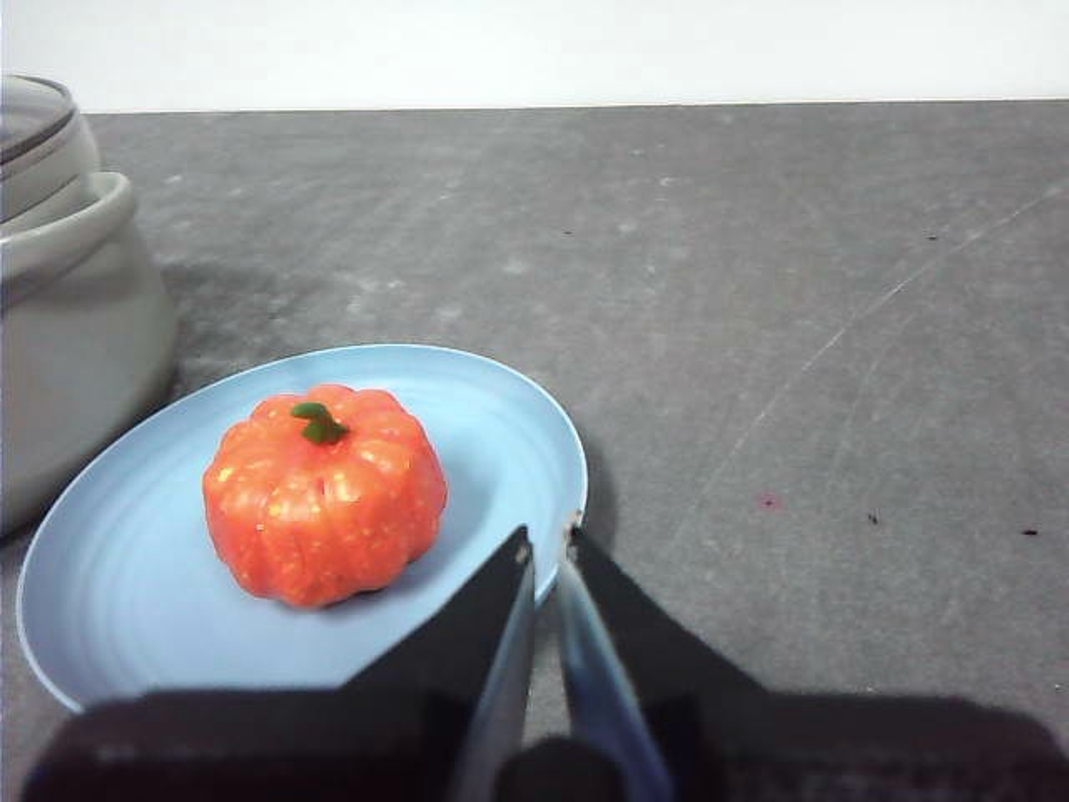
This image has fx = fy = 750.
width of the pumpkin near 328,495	7.7 centimeters
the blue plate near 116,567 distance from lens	28.1 centimeters
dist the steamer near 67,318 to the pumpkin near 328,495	13.3 centimeters
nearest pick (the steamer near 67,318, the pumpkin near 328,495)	the pumpkin
